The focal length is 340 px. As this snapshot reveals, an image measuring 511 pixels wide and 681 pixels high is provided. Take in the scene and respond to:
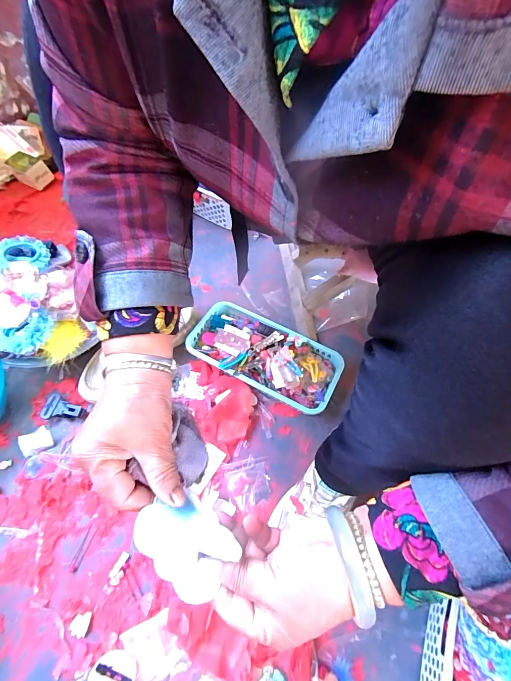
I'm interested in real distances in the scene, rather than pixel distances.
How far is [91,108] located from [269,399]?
45.8 cm

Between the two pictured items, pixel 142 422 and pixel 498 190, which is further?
pixel 142 422

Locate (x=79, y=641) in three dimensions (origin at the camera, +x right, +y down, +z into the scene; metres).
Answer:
(-0.220, 0.378, 0.426)

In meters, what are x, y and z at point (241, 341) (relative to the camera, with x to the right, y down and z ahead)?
(-0.023, 0.002, 0.585)

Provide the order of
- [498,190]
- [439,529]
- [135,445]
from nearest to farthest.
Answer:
1. [498,190]
2. [439,529]
3. [135,445]

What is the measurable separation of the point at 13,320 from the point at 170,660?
51.0cm

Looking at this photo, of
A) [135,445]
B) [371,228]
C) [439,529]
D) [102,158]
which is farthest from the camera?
[102,158]

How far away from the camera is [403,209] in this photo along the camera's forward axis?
0.144 metres

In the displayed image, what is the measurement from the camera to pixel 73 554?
476 mm

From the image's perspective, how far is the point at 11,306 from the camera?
1.745 feet

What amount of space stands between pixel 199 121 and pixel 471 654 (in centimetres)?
54.9

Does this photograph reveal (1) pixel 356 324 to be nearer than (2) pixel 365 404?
No

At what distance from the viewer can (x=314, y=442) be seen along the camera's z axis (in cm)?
55.4

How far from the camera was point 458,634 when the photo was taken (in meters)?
0.349

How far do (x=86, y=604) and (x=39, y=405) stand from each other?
0.306 metres

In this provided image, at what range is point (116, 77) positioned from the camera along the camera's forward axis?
0.729ft

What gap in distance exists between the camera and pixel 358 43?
124 millimetres

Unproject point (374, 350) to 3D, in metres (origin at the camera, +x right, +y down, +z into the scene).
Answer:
(0.082, 0.007, 0.225)

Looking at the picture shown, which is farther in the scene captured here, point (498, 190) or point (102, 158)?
point (102, 158)

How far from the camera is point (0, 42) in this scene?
86.9 centimetres

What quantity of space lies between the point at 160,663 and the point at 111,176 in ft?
1.758

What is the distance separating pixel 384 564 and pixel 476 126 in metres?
0.235

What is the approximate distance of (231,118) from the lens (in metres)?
0.194
